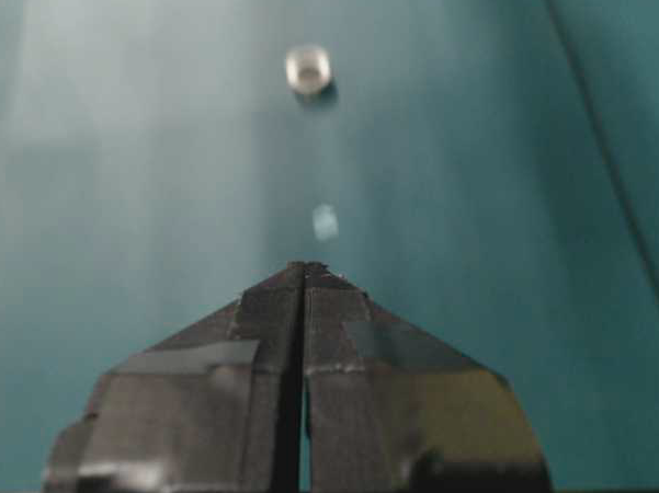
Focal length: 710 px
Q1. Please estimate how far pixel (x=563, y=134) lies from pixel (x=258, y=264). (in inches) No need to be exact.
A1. 7 in

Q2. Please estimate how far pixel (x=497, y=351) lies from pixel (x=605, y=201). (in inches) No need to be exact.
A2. 4 in

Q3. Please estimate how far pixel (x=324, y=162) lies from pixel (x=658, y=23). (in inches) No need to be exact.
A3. 8 in

